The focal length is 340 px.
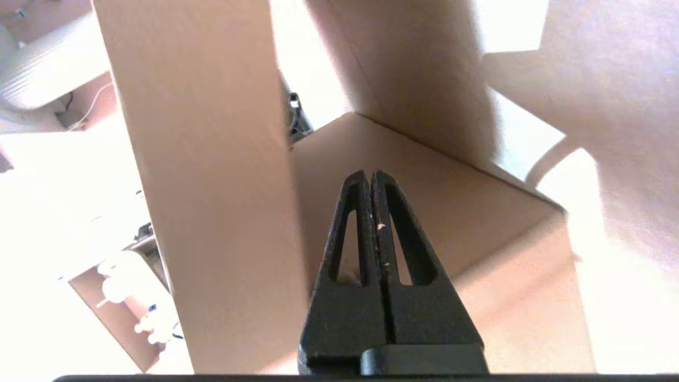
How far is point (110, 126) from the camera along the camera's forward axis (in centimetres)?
134.0

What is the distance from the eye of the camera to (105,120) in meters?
1.333
